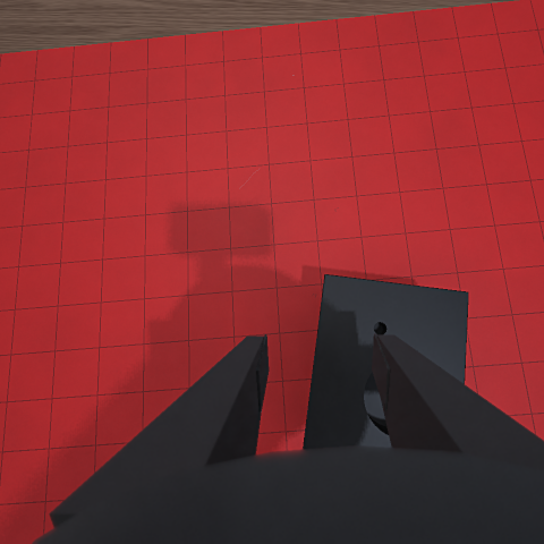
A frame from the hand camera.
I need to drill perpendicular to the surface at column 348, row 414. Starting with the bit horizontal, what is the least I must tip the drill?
90°
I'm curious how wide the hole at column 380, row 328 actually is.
6 mm
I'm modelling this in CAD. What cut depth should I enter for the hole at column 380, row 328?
9 mm
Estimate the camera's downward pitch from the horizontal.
77°
